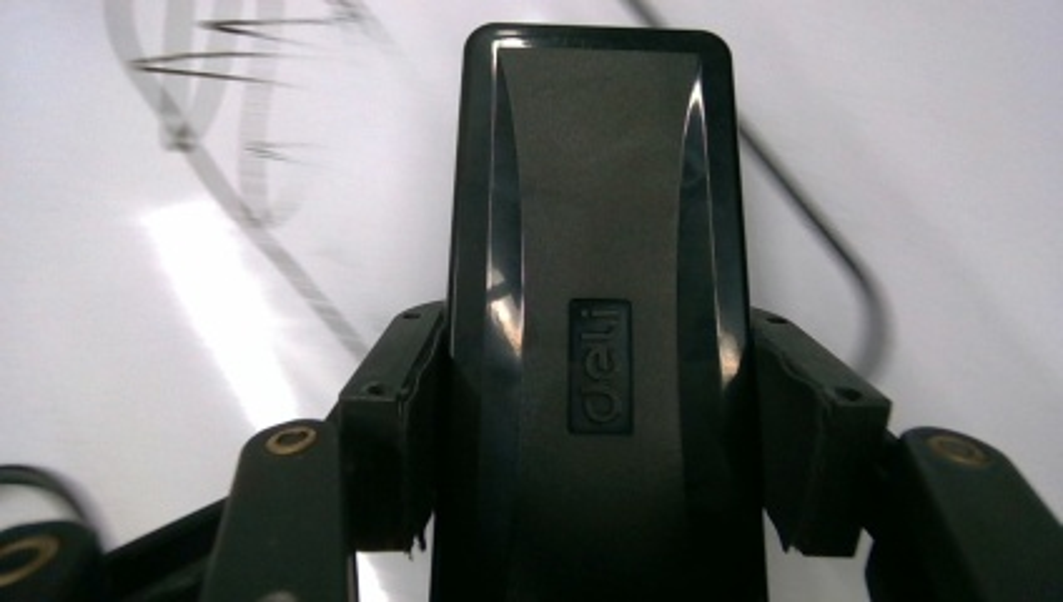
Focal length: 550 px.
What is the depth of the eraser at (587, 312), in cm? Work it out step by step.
True span ≈ 4.3 cm
Edge pixels: (449, 311), (745, 314)
Span in the image = sqrt((745 - 449)^2 + (314 - 311)^2) = 296 px
Distance from the camera = focal length * true span / span in the image = 550 * 4.3 / 296 = 8.0 cm
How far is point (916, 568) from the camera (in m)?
0.054
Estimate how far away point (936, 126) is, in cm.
12.9
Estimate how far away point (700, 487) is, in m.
0.073
